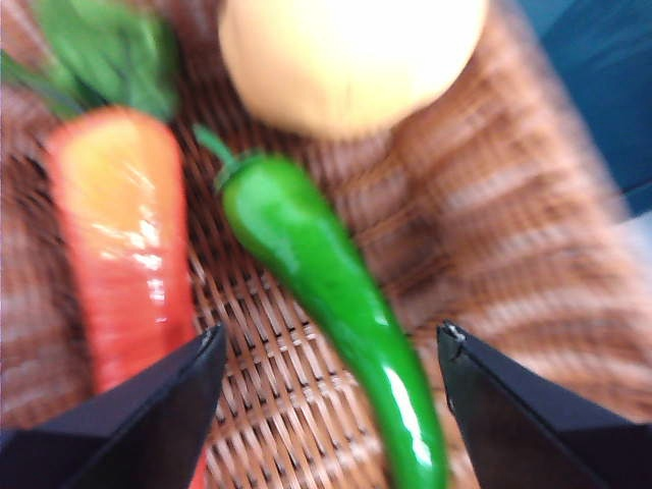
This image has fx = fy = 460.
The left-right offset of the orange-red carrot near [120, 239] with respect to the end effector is three inches to the left.
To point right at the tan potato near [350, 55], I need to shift zero inches to the right and three inches up.
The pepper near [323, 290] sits one inch from the gripper's fingertips.
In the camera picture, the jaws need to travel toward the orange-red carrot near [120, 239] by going up.
